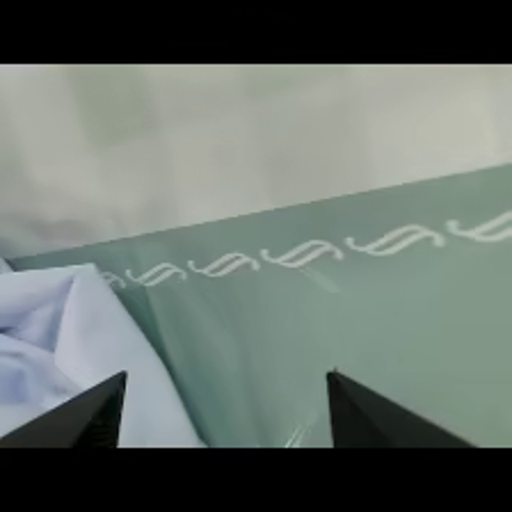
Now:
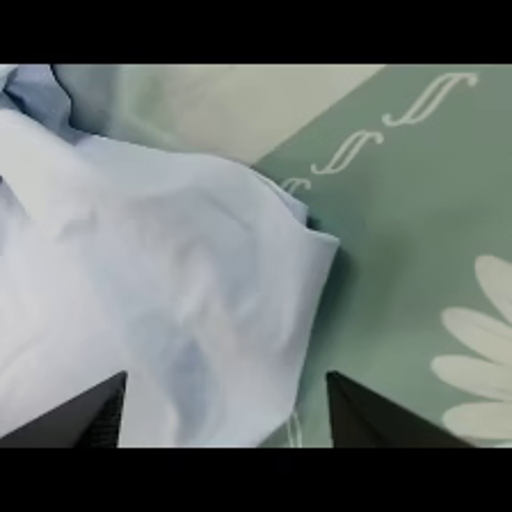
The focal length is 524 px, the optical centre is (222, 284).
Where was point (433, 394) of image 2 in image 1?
out of view
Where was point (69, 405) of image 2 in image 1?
on the gripper
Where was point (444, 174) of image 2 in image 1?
out of view
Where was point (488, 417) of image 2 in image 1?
out of view
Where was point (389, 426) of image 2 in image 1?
on the gripper
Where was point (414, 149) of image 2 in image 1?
out of view
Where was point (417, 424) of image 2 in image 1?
on the gripper
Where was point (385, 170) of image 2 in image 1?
out of view
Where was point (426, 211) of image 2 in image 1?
out of view
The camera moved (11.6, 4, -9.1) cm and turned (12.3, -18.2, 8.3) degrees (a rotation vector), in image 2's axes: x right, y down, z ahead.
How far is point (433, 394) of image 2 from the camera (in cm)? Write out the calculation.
Same point in image 1: out of view, so can't triangulate
Depth by eye ≈ 20.9 cm
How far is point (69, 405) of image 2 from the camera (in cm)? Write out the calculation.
Same point in image 1: it moves with the camera, so can't triangulate
Depth by eye ≈ 15.8 cm
